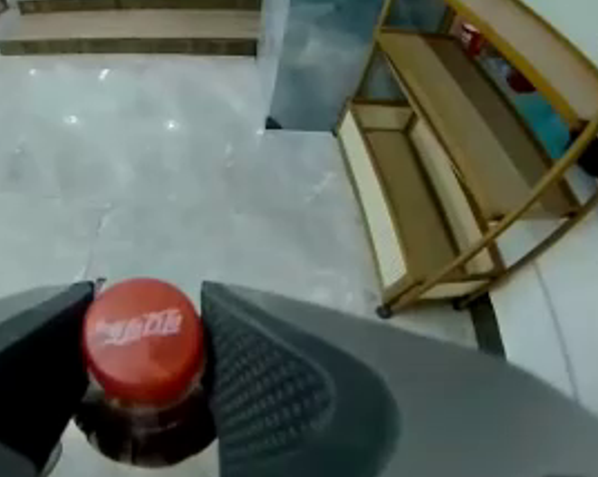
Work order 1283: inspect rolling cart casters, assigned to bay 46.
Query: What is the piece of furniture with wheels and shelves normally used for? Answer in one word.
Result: Storage
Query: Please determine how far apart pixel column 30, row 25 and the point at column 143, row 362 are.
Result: 2.109 m
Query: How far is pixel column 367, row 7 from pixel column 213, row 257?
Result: 0.871 m
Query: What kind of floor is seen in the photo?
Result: A shiny, pale grey floor
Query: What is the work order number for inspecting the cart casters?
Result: Work order 1283
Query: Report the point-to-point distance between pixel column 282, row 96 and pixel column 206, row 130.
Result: 0.314 m
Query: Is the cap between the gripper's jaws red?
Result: Yes, the cap between the jaws is red.
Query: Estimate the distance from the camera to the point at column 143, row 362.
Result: 0.086 m
